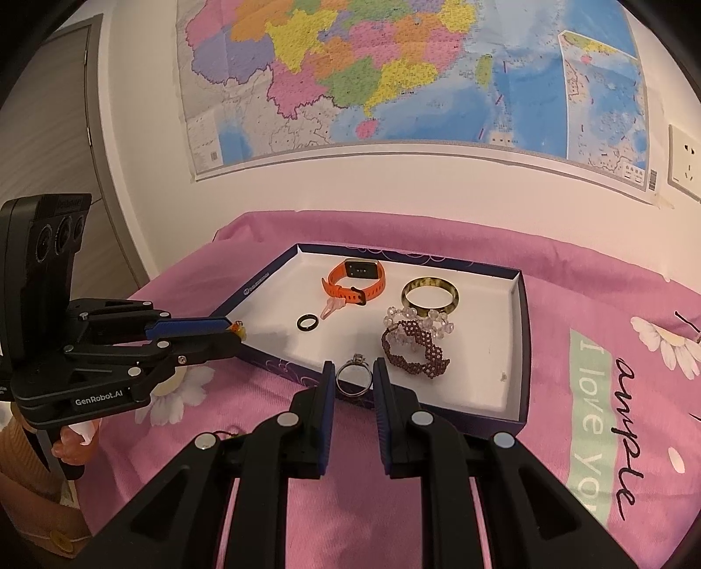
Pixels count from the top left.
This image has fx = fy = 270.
Input: Distance from the surface at <556, 155> to the surface at <336, 280> in cm?
Output: 33.3 cm
Input: Is the surface at <451, 266> out past 16 cm from the camera? Reply YES or NO.
Output: YES
Input: Of the surface at <336, 280> and the surface at <478, 292>, which lies nearer to the camera?
Output: The surface at <478, 292>
Input: So how far is the surface at <335, 72> from the surface at <183, 420> in cm?
Output: 47.4 cm
Input: Quick one: depth of the surface at <183, 420> in cm?
Output: 19.2 cm
Input: Depth estimate for the surface at <335, 72>, please. Measure in cm.
Output: 28.8 cm
